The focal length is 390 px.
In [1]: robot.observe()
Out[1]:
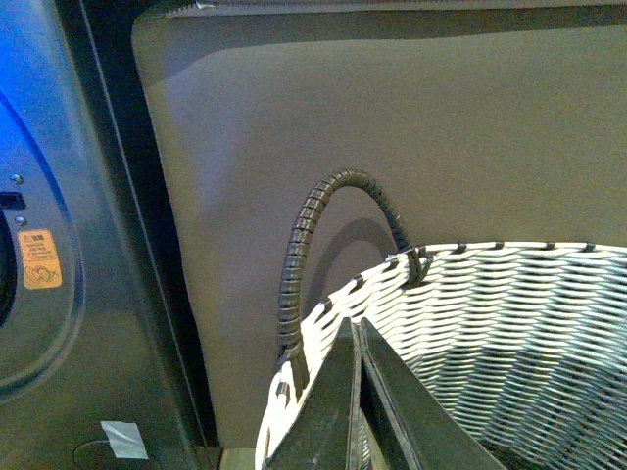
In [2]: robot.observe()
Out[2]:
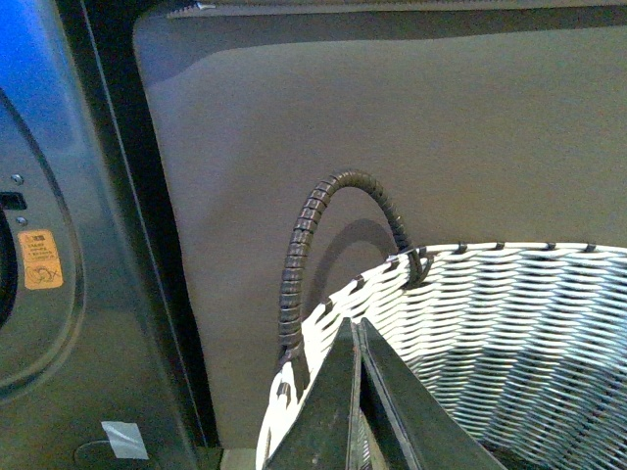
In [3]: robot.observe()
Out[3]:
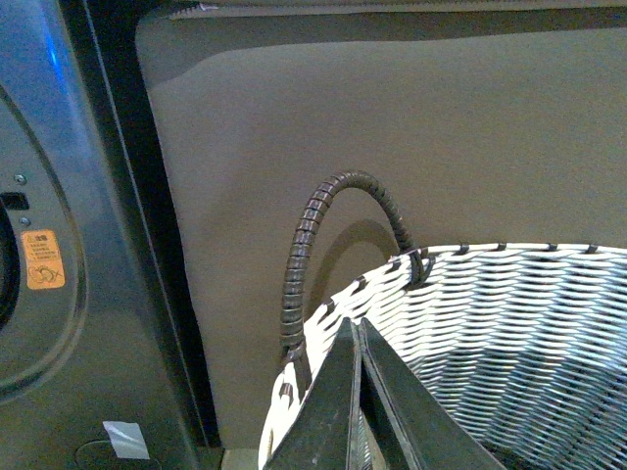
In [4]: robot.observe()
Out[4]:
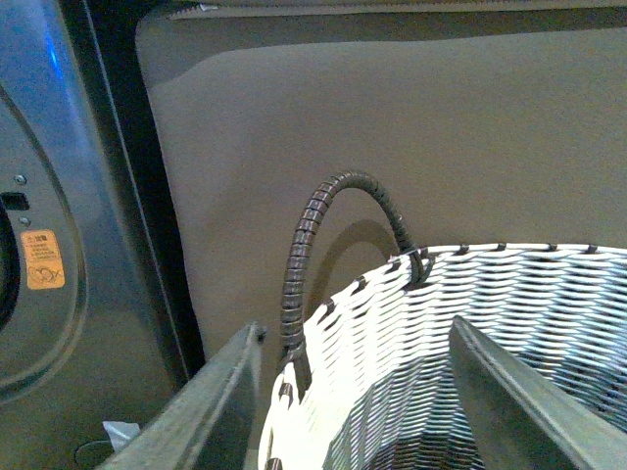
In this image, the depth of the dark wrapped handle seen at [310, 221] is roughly 20.4 centimetres.
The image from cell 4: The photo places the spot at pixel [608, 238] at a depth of 32.6 centimetres.
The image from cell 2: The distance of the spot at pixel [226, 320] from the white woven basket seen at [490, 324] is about 25.4 centimetres.
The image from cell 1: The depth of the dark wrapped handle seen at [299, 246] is 19.9 centimetres.
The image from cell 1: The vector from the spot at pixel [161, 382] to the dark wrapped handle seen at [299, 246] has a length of 30.2 centimetres.
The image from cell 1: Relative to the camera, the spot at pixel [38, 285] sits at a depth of 35.2 centimetres.
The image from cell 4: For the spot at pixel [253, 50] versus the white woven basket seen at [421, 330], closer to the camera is the spot at pixel [253, 50].
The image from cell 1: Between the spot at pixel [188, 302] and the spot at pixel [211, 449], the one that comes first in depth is the spot at pixel [188, 302].
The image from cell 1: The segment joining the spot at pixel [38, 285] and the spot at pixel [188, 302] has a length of 13.4 centimetres.
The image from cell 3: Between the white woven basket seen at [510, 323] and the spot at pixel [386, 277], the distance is 16.4 centimetres.
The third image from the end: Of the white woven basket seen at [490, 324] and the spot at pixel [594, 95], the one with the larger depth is the white woven basket seen at [490, 324].
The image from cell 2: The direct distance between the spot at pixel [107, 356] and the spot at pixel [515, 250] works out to 39.8 centimetres.
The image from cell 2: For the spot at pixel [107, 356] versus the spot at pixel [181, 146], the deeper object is the spot at pixel [107, 356].
